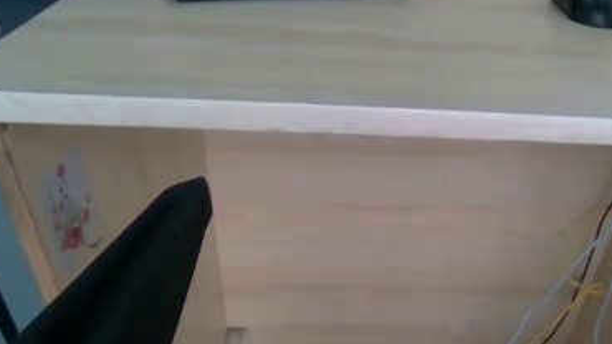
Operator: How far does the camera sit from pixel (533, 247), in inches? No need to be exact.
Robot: 38 in
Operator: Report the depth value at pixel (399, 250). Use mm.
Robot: 978 mm
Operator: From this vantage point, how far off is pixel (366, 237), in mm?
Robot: 961 mm
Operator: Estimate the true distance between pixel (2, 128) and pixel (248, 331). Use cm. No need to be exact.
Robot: 81 cm
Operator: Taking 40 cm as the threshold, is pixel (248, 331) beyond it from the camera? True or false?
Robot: True
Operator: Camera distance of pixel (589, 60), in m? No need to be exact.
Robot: 0.40 m
